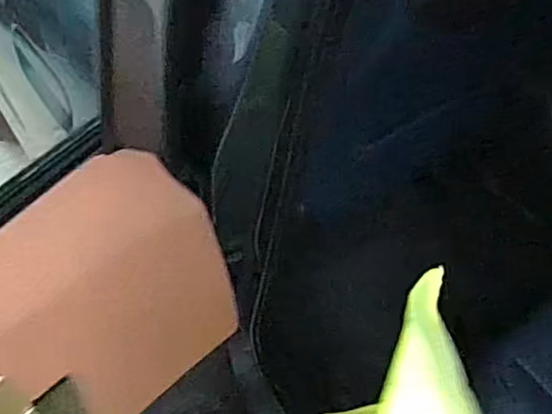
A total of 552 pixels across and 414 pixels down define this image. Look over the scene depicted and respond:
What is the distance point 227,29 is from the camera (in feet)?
1.98

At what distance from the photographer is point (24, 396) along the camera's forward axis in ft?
1.24

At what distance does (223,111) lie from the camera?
0.65 metres

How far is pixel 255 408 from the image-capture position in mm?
1028

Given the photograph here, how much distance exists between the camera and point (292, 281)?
1.03 meters

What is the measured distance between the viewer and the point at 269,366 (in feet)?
3.40

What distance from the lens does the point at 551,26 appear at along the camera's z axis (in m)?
0.75

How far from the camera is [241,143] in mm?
670
